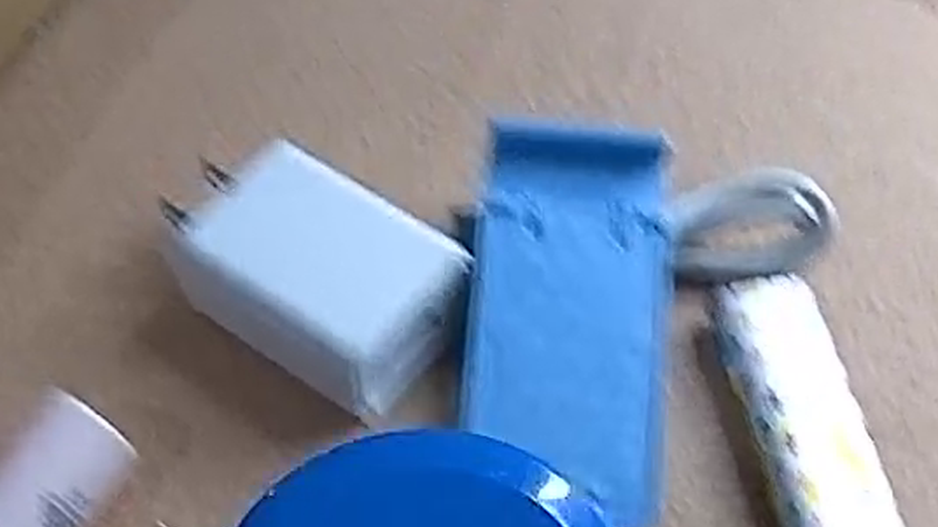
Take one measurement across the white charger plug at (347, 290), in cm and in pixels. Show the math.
Actual size ≈ 5.3 cm
Edges: (209, 198), (439, 351)
Size in pixels = √((439 - 209)² + (351 - 198)²) = 276 px
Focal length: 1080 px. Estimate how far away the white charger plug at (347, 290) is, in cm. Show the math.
Distance = focal length × actual size / size in pixels = 1080 × 5.3 / 276 = 20.7 cm
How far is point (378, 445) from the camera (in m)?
0.119
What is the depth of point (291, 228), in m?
0.202
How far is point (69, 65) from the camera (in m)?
0.262
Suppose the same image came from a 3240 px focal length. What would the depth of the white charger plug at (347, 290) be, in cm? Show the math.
Distance = focal length × actual size / size in pixels = 3240 × 5.3 / 276 = 62.2 cm
